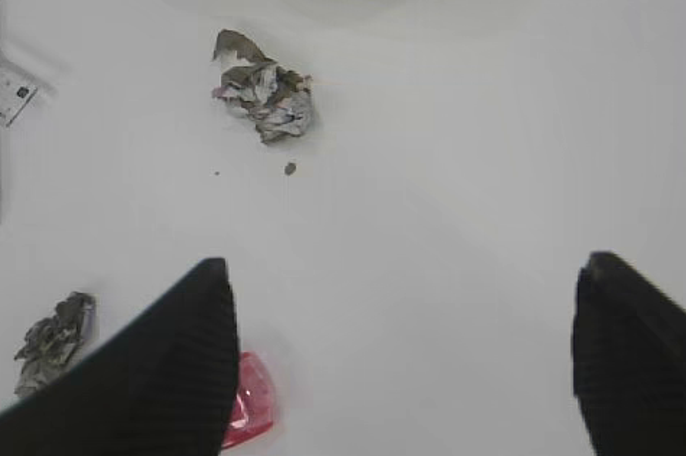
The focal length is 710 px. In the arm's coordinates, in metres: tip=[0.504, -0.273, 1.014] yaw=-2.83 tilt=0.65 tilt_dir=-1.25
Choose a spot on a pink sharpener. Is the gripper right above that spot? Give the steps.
Pink sharpener: pixel (247, 414)
Going straight down, the gripper lands at: (399, 284)
Offset right in the image ≈ -0.068 m
Offset up in the image ≈ -0.056 m
Image right, in the arm's axes = (cos(yaw), sin(yaw)) = (cos(-2.83), sin(-2.83)) = (-0.952, -0.307)
Image up, in the arm's axes = (-sin(yaw), cos(yaw)) = (0.307, -0.952)
Move = offset right × image right + offset up × image up = -0.068 × (-0.952, -0.307) + (-0.056) × (0.307, -0.952) = (0.048, 0.074) m
Goal = tip + move = (0.504, -0.273) + (0.048, 0.074) = (0.552, -0.199) m
Distance to move = √(0.048² + 0.074²) = 0.088 m
Lined up (within 0.02 m)? 0.088 ≥ 0.02, so no
